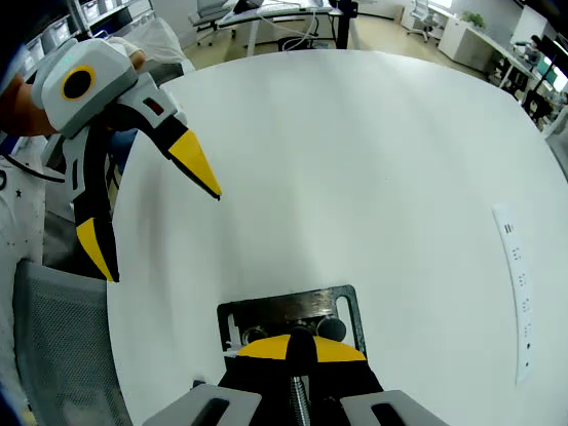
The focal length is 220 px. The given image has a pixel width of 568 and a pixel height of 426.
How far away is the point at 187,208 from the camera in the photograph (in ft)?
0.839

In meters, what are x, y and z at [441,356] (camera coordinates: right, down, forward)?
(0.176, 0.159, 0.155)

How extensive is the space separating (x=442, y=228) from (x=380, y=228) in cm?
8.9

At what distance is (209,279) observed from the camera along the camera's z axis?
218 mm

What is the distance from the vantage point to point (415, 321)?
17.9 cm

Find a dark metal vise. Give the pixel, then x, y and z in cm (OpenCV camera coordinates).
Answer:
(265, 317), at (-1.5, 8.3, 15.7)

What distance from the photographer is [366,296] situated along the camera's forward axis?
19.7 cm

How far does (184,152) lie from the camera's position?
127mm

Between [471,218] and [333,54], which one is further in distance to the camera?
[333,54]

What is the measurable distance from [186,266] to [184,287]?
0.025 metres

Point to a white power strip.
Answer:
(518, 281)

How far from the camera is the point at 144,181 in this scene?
0.285 metres

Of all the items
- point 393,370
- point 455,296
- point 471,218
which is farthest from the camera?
point 471,218

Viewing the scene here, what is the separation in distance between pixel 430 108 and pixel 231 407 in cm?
48.0

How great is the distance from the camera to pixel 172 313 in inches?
8.02

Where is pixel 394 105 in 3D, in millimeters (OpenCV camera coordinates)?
(192, -196, 314)

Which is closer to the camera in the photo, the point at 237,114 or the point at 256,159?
the point at 256,159

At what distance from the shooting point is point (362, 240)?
222 millimetres

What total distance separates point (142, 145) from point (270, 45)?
7.637 feet
